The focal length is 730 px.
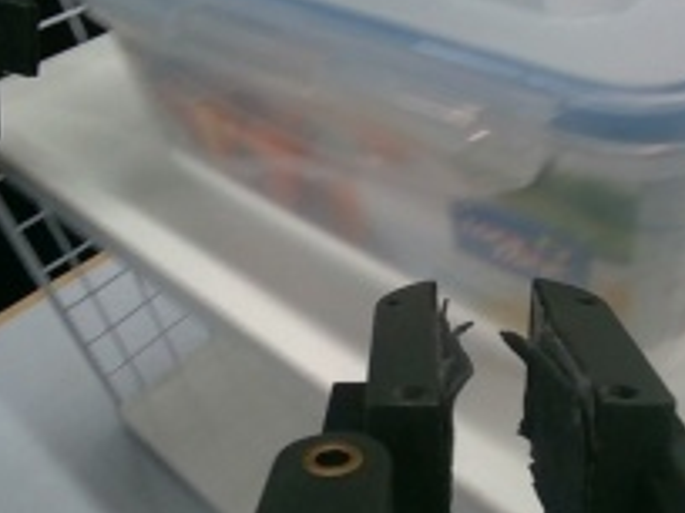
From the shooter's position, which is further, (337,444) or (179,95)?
(179,95)

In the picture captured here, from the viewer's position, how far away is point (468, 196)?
0.14 metres

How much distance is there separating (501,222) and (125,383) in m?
0.37

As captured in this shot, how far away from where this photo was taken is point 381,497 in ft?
0.21

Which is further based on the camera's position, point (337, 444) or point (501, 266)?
point (501, 266)

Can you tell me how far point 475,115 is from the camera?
0.12 meters

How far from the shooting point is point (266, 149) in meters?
0.19

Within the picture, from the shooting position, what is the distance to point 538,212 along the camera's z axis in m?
0.12

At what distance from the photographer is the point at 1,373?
1.599 ft

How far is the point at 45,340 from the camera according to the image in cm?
50.4

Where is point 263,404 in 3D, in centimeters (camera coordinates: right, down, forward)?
(-4.2, 8.1, 40.3)

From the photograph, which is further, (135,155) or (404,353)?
(135,155)

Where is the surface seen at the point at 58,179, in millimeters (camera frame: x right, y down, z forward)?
(-91, -25, 249)

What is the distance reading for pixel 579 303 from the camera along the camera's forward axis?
9.3cm

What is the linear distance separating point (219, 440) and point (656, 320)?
0.30 meters

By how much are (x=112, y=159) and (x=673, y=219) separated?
19.0 cm
